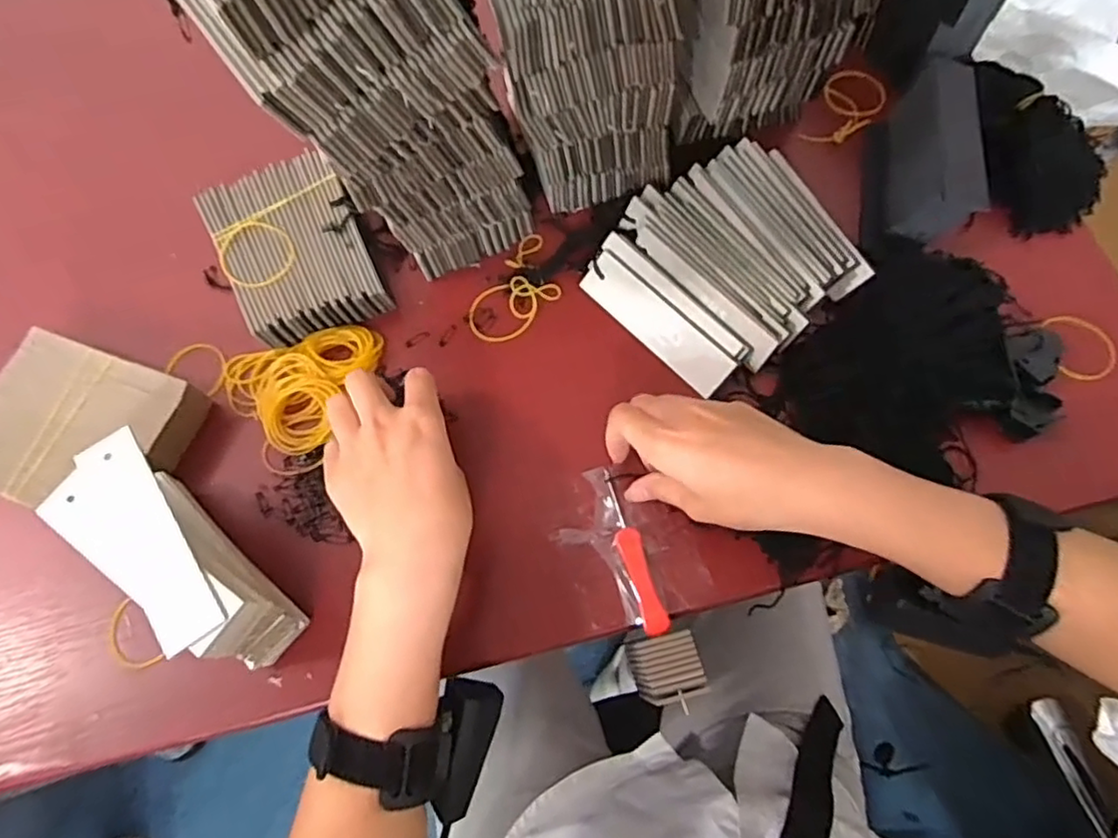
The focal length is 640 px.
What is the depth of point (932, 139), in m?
0.45
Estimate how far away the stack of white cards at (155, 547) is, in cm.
36.8
